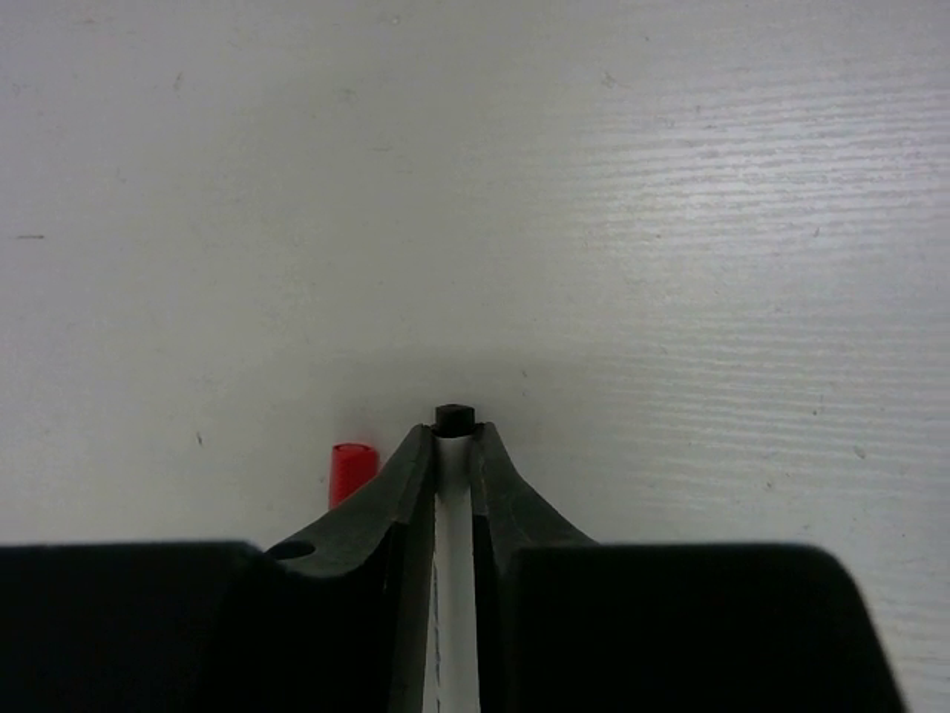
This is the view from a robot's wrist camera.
**Assuming the red-capped pen located at (352, 470) stays put, should the white pen located at (451, 593) be carried down or up in the picture to reach it?**
Up.

**What's the sideways direction that gets the gripper clear of the red-capped pen located at (352, 470)?**
Right.

